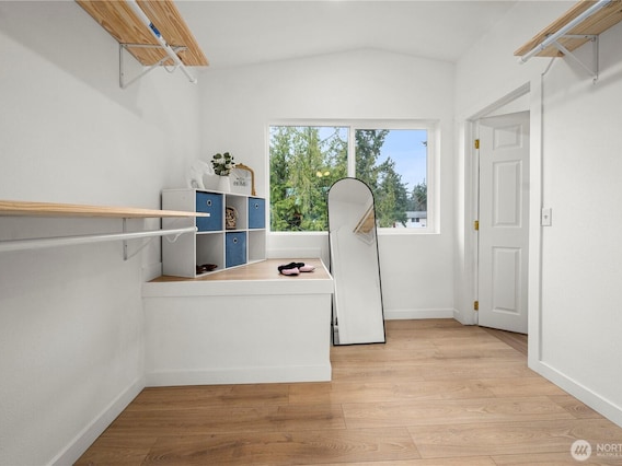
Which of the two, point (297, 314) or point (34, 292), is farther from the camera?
point (297, 314)

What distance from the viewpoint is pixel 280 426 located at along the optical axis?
174cm

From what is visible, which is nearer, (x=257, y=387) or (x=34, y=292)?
(x=34, y=292)

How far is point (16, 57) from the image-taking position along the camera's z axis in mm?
1246

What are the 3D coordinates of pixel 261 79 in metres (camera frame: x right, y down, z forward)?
(-0.49, -1.51, 3.39)

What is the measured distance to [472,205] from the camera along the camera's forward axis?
3.31 metres

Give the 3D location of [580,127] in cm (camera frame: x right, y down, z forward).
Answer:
(154, -60, 191)

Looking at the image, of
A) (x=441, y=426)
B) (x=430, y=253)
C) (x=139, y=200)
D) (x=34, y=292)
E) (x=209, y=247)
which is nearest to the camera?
(x=34, y=292)

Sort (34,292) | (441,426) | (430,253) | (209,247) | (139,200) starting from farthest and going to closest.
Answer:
(430,253) → (209,247) → (139,200) → (441,426) → (34,292)

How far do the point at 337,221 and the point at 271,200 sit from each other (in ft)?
2.51

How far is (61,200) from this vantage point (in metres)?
1.45

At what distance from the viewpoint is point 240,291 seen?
2176mm

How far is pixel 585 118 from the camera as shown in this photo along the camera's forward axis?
6.15 feet

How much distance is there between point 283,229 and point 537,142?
2.30 meters

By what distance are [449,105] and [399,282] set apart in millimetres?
1890

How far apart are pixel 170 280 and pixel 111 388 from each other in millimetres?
667

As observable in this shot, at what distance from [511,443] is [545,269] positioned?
44.7 inches

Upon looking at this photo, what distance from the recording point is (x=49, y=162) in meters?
1.41

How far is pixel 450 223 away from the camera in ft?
11.6

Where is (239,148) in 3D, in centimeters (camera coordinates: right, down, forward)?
(-71, -84, 342)

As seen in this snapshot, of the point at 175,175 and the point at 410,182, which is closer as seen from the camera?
the point at 175,175

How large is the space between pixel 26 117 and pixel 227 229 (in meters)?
1.61

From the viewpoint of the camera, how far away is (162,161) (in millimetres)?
2483
